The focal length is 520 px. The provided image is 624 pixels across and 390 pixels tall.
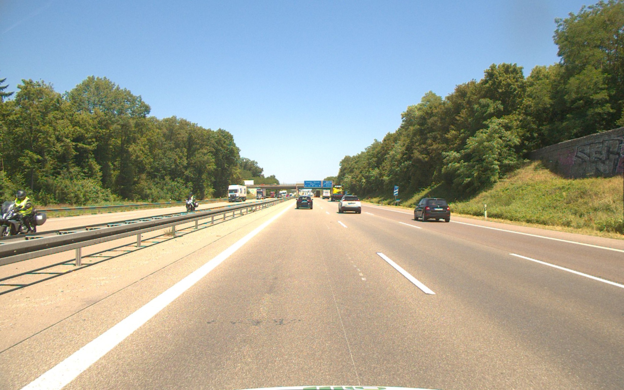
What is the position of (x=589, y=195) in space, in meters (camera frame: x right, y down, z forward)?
(16.90, 0.22, 32.53)

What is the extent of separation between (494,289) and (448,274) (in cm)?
155

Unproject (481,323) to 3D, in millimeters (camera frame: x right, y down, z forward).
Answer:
(1986, 1519, 6328)

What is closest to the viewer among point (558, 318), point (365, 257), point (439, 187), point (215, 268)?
point (558, 318)

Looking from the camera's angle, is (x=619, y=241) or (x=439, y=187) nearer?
(x=619, y=241)

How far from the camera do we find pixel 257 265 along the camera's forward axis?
11474 millimetres

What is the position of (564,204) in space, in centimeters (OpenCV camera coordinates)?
(1561, 79, 3312)

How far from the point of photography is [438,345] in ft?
18.2

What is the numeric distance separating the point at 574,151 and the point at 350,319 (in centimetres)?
4167

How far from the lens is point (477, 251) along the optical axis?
1503 cm

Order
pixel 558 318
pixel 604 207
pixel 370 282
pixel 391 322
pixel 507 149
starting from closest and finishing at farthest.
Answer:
1. pixel 391 322
2. pixel 558 318
3. pixel 370 282
4. pixel 604 207
5. pixel 507 149

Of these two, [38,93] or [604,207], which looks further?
[38,93]

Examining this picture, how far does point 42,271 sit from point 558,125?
171 ft

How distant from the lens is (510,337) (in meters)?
5.79

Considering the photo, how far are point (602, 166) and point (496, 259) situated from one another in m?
29.6

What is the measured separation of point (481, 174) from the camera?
2119 inches

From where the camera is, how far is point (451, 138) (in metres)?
62.8

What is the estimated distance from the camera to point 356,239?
18772 mm

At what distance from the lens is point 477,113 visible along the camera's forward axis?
2194 inches

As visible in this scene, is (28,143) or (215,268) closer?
(215,268)

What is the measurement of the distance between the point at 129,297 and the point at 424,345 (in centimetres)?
449

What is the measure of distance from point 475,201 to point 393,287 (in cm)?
4438

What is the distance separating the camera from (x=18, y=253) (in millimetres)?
8002
